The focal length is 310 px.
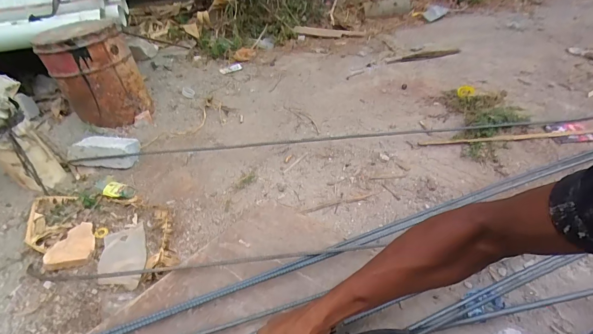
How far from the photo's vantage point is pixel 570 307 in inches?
21.97

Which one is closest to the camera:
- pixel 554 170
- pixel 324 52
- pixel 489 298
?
pixel 489 298

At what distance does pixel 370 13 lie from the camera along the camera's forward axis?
1961 mm

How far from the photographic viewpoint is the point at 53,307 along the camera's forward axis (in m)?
0.637

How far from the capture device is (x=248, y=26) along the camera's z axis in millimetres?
2099

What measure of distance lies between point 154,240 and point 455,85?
1177 millimetres

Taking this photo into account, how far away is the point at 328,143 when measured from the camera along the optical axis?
100.8cm

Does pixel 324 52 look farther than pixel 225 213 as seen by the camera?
Yes

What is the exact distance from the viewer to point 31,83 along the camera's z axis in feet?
5.211

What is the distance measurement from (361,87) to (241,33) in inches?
46.24

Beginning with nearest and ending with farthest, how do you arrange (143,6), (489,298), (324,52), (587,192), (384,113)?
(587,192), (489,298), (384,113), (324,52), (143,6)

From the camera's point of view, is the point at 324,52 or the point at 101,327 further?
the point at 324,52

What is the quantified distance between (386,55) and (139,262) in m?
1.328

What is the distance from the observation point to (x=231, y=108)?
131.9 cm

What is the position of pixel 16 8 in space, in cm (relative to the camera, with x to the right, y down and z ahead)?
(-126.6, -71.7, 139.9)

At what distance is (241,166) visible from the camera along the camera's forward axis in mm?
984

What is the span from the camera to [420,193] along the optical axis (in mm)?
799

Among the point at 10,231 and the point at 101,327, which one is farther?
the point at 10,231

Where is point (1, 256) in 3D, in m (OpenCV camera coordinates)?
(-0.708, 0.214, 0.744)

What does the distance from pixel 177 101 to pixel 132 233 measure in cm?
81.3

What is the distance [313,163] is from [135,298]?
564 mm

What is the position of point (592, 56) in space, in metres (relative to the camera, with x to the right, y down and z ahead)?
(1.254, -0.467, 1.313)

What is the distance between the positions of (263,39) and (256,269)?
5.504ft
